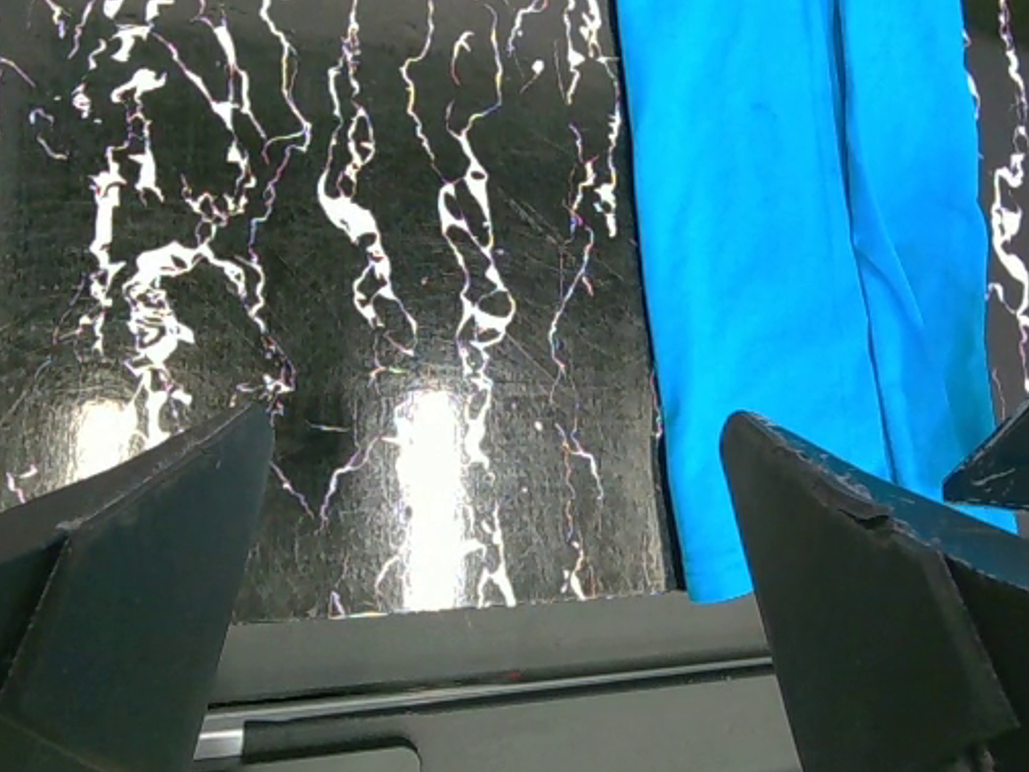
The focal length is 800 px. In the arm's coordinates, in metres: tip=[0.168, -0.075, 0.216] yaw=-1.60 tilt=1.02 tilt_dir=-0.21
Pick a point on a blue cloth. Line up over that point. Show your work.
Blue cloth: at (814, 233)
Spot straight below the gripper: (361, 433)
Offset right in the picture ≈ 0.234 m
Offset up in the picture ≈ 0.109 m
Picture right, in the arm's axes = (cos(yaw), sin(yaw)) = (cos(-1.60), sin(-1.60)) = (-0.029, -1.000)
Picture up, in the arm's axes = (-sin(yaw), cos(yaw)) = (1.000, -0.029)
Move = offset right · picture right + offset up · picture up = 0.234 · (-0.029, -1.000) + 0.109 · (1.000, -0.029) = (0.102, -0.237) m
Target = tip + move = (0.168, -0.075) + (0.102, -0.237) = (0.270, -0.312) m
Distance to move = √(0.102² + (-0.237)²) = 0.258 m
Lined up already (within 0.02 m)? 0.258 ≥ 0.02, so no
